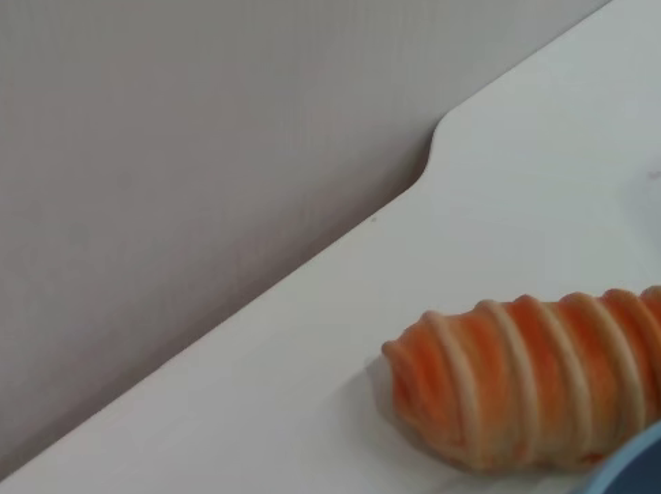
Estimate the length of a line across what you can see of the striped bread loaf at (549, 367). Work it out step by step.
Physical size ~ 5.9 cm
Edges: (545, 302), (557, 469)
Apparent size = sqrt((557 - 545)**2 + (469 - 302)**2) = 167 px
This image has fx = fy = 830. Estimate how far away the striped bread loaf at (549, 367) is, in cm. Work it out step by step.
Distance from the camera = focal length * physical size / apparent size = 830 * 5.9 / 167 = 29.3 cm
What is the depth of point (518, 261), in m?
0.36
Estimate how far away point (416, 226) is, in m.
0.38
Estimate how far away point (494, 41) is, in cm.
42.6
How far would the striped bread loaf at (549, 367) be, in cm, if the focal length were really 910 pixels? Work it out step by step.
Distance from the camera = focal length * physical size / apparent size = 910 * 5.9 / 167 = 32.1 cm
